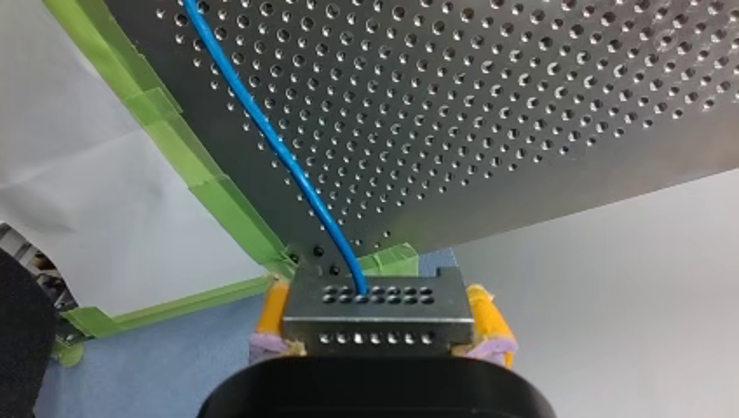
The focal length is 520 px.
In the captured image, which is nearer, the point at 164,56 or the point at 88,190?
the point at 164,56

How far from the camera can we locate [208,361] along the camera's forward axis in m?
0.72

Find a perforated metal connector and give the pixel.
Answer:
(375,323)

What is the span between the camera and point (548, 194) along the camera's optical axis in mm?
439

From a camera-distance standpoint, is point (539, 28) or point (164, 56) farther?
point (164, 56)

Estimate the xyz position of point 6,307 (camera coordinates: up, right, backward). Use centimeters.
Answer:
(-9.3, -40.7, -58.6)

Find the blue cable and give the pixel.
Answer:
(277,147)

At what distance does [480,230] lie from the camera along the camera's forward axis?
475 mm

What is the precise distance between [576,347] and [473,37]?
19.72 inches

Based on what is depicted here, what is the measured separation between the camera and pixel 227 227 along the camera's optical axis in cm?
50.6

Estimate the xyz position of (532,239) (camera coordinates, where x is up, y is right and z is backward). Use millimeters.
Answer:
(-18, 186, -606)

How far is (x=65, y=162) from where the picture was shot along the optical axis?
1.594 ft

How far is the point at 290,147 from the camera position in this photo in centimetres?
43.3

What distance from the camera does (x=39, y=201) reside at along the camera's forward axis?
538 millimetres

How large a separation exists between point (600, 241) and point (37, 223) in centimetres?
61.2

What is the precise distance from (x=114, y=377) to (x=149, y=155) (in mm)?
430

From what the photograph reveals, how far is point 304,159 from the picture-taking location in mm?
440

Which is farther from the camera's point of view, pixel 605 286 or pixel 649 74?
pixel 605 286

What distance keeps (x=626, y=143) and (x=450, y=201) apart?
0.14 metres

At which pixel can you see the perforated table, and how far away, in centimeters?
[522,105], 38.6 centimeters
